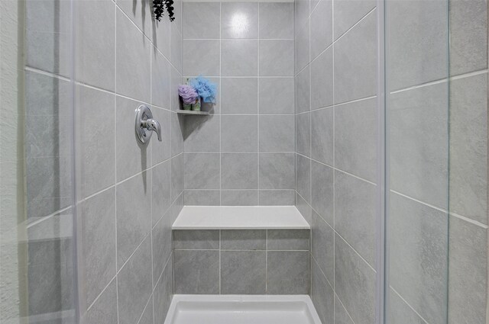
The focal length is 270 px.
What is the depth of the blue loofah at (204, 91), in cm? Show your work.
Endpoints: (196, 77), (215, 103)
Physical size ≈ 22.2 cm
Size in pixels = sqrt((215 - 196)^2 + (103 - 77)^2) = 32 px
Depth = focal length * physical size / size in pixels = 270 * 22.2 / 32 = 187.3 cm
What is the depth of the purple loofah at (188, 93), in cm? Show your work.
Endpoints: (178, 94), (198, 94)
Physical size ≈ 12.8 cm
Size in pixels = 198 - 178 = 20 px
Depth = focal length * physical size / size in pixels = 270 * 12.8 / 20 = 172.8 cm
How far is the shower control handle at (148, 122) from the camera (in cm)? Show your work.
Endpoints: (140, 104), (147, 143)
Physical size ≈ 14.2 cm
Size in pixels = sqrt((147 - 140)^2 + (143 - 104)^2) = 40 px
Depth = focal length * physical size / size in pixels = 270 * 14.2 / 40 = 95.8 cm
